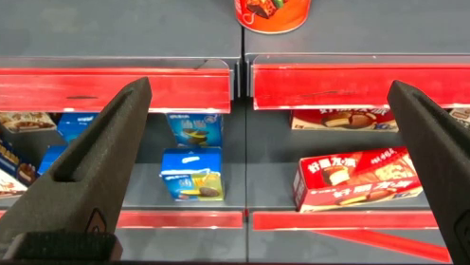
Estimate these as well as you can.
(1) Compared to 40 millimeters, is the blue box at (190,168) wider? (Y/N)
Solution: Y.
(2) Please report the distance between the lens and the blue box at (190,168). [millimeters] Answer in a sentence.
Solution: Its depth is about 452 millimeters.
